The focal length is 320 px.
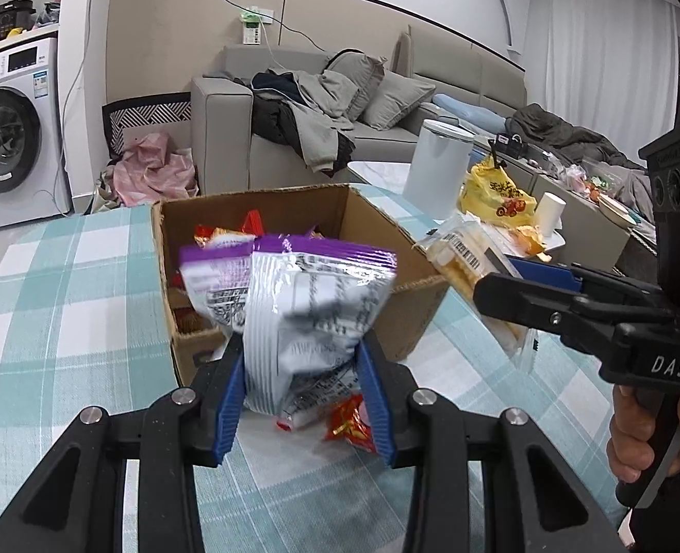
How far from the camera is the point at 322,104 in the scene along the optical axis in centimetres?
187.3

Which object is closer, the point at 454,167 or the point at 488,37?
the point at 454,167

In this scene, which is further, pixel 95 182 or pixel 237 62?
pixel 237 62

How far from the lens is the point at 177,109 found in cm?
211.0

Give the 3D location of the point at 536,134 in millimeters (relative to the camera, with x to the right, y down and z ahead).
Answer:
(1810, -1210, 2244)

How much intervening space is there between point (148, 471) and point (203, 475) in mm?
237

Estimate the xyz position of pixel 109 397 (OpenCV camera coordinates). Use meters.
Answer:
(-0.239, 0.135, 0.253)

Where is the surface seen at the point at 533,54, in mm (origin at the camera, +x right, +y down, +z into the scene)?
(2907, -3026, 3069)

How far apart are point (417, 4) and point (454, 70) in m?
0.830

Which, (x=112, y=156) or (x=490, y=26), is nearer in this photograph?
(x=112, y=156)

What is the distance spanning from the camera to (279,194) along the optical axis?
14.85 inches

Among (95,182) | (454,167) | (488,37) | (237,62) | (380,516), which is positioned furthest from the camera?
(488,37)

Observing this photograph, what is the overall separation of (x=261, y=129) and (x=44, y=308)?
5.034ft

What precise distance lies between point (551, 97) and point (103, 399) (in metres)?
4.956

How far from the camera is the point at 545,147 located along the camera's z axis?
2032mm

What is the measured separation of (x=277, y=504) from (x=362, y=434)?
102 mm

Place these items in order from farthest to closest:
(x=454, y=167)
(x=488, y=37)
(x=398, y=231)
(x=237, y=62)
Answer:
(x=488, y=37) → (x=237, y=62) → (x=454, y=167) → (x=398, y=231)

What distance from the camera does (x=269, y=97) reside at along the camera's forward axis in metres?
1.661

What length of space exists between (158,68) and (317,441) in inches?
111.76

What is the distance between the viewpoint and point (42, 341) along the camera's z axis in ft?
0.869

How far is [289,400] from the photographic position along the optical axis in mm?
116

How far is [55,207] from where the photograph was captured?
53.03 inches

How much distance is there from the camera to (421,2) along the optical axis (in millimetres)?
2332
